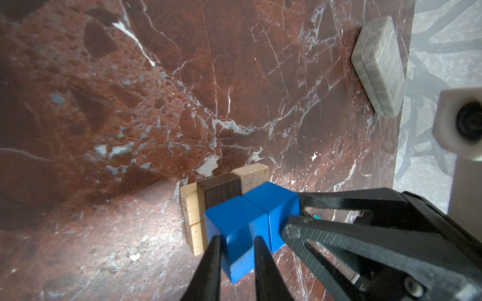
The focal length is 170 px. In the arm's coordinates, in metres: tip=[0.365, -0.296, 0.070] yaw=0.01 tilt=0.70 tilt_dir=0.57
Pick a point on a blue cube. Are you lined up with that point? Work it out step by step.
Blue cube: at (236, 221)
Going straight down, the gripper lands at: (238, 247)
Gap right in the image ≈ 0.003 m
Gap up in the image ≈ 0.012 m
Image right, in the arm's axes = (cos(yaw), sin(yaw)) = (cos(0.01), sin(0.01)) = (1.000, 0.010)
Image up, in the arm's axes = (-sin(yaw), cos(yaw)) = (-0.010, 1.000)
Move = gap right × image right + gap up × image up = 0.003 × (1.000, 0.010) + 0.012 × (-0.010, 1.000) = (0.003, 0.012) m
Target = tip + move = (0.365, -0.296) + (0.003, 0.012) = (0.368, -0.284) m
Distance to move = √(0.003² + 0.012²) = 0.012 m
Lined up (within 0.02 m)? 0.012 < 0.02, so yes
